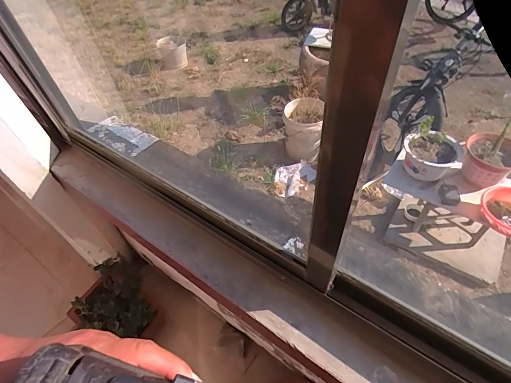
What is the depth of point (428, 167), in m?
1.402
